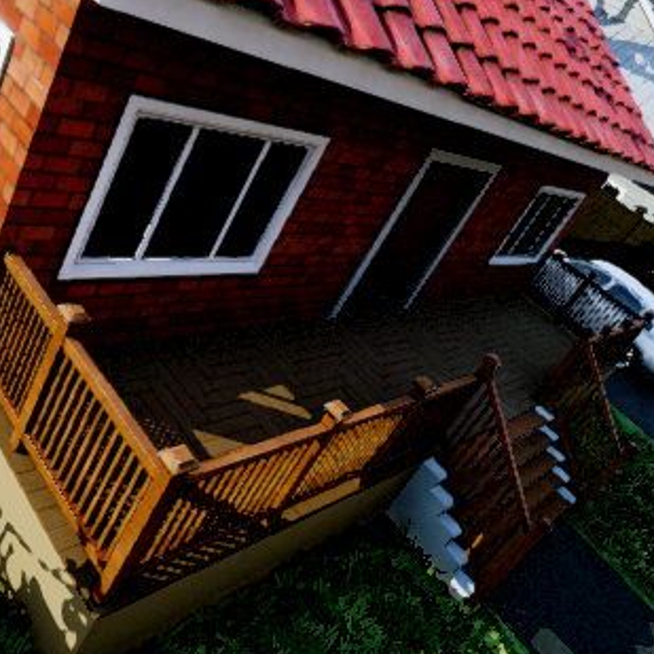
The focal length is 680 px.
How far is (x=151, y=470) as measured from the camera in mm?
3391

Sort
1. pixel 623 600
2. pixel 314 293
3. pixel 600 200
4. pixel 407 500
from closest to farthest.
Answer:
1. pixel 407 500
2. pixel 314 293
3. pixel 623 600
4. pixel 600 200

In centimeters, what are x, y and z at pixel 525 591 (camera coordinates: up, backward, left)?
(-254, -697, -193)

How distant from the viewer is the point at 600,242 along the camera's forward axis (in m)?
18.3

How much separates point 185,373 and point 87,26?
9.63ft

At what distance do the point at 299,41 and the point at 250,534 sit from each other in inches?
124

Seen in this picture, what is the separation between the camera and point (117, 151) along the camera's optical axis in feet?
13.6

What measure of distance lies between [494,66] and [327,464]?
3.71 m

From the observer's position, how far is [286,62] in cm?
377

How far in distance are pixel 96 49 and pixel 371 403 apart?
423 centimetres

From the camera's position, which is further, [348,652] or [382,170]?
[382,170]

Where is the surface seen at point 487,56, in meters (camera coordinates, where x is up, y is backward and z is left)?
(2.41, -5.81, -1.41)

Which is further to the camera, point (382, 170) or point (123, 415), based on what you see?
point (382, 170)

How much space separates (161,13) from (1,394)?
8.51 ft

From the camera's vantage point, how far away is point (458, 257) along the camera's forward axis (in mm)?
9223

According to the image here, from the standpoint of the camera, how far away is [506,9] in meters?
7.13

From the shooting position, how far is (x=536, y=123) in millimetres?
6484

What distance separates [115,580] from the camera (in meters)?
3.64

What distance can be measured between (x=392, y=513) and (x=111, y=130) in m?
4.45

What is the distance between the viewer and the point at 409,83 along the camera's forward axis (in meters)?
4.71

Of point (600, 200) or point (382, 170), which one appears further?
point (600, 200)

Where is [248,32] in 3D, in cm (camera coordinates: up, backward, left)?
(157, -344, 42)

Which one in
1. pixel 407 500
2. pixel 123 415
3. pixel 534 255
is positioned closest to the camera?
pixel 123 415
